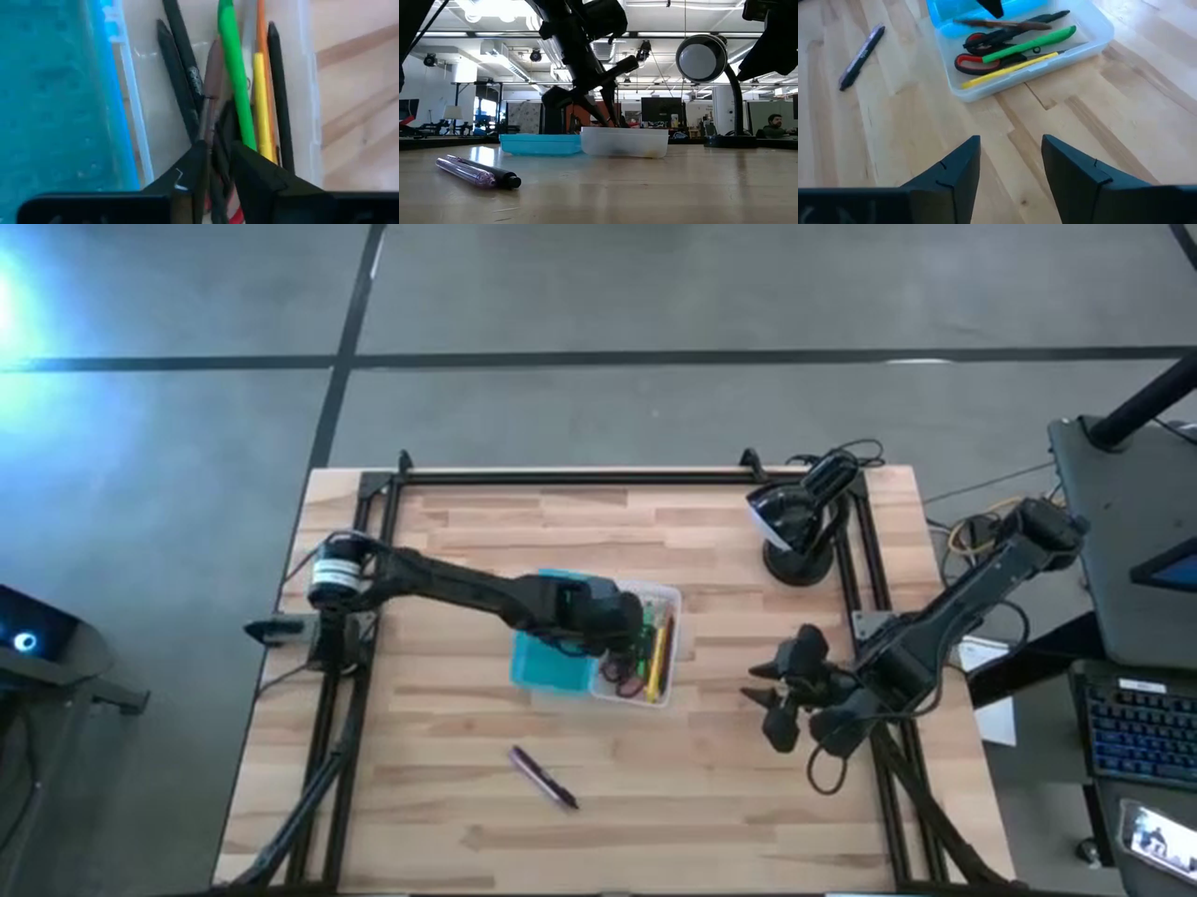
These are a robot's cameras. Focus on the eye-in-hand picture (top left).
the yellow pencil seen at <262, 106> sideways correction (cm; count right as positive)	3.8
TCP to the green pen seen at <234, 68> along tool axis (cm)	4.7
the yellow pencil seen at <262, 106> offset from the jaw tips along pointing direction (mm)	57
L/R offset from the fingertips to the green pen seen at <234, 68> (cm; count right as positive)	1.3
